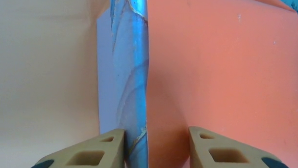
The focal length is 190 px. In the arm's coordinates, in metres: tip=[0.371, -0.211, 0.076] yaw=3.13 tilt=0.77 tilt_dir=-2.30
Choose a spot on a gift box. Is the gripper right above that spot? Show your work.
Gift box: at (127, 74)
Spot straight below the gripper: (155, 136)
Gap right in the picture ~ -0.015 m
Gap up in the picture ~ 0.030 m
Picture right, in the arm's axes = (cos(yaw), sin(yaw)) = (cos(3.13), sin(3.13)) = (-1.000, 0.012)
Picture up, in the arm's axes = (-sin(yaw), cos(yaw)) = (-0.012, -1.000)
Move = gap right * picture right + gap up * picture up = -0.015 * (-1.000, 0.012) + 0.030 * (-0.012, -1.000) = (0.015, -0.030) m
Goal = tip + move = (0.371, -0.211) + (0.015, -0.030) = (0.386, -0.241) m
Distance to move = sqrt(0.015**2 + (-0.030)**2) = 0.034 m
Lined up (within 0.02 m)? 0.034 >= 0.02, so no
